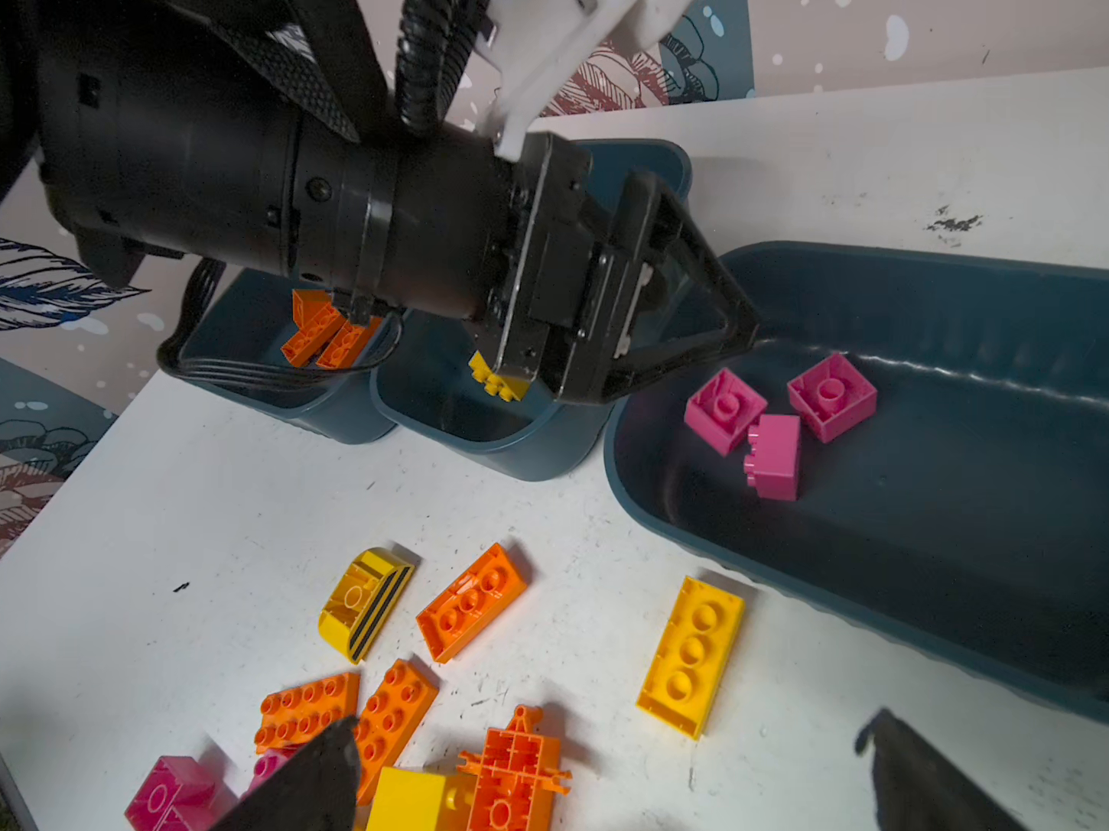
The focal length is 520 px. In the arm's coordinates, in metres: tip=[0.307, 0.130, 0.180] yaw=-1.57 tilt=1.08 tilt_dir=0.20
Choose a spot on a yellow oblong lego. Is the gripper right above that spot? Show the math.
Yellow oblong lego: at (697, 638)
Spot straight below the gripper: (742, 780)
Gap right in the image ≈ -0.012 m
Gap up in the image ≈ 0.055 m
Image right, in the arm's axes = (cos(yaw), sin(yaw)) = (cos(-1.57), sin(-1.57)) = (0.001, -1.000)
Image up, in the arm's axes = (-sin(yaw), cos(yaw)) = (1.000, 0.001)
Move = gap right × image right + gap up × image up = -0.012 × (0.001, -1.000) + 0.055 × (1.000, 0.001) = (0.055, 0.012) m
Target = tip + move = (0.307, 0.130) + (0.055, 0.012) = (0.362, 0.142) m
Distance to move = √(0.055² + 0.012²) = 0.056 m
Lined up (within 0.02 m)? 0.056 ≥ 0.02, so no
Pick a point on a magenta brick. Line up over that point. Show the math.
Magenta brick: at (835, 399)
Spot straight below the gripper: (742, 780)
Gap right in the image ≈ 0.074 m
Gap up in the image ≈ 0.156 m
Image right, in the arm's axes = (cos(yaw), sin(yaw)) = (cos(-1.57), sin(-1.57)) = (0.001, -1.000)
Image up, in the arm's axes = (-sin(yaw), cos(yaw)) = (1.000, 0.001)
Move = gap right × image right + gap up × image up = 0.074 × (0.001, -1.000) + 0.156 × (1.000, 0.001) = (0.156, -0.074) m
Target = tip + move = (0.307, 0.130) + (0.156, -0.074) = (0.463, 0.056) m
Distance to move = √(0.156² + (-0.074)²) = 0.173 m
Lined up before moving (within 0.02 m)? 0.173 ≥ 0.02, so no
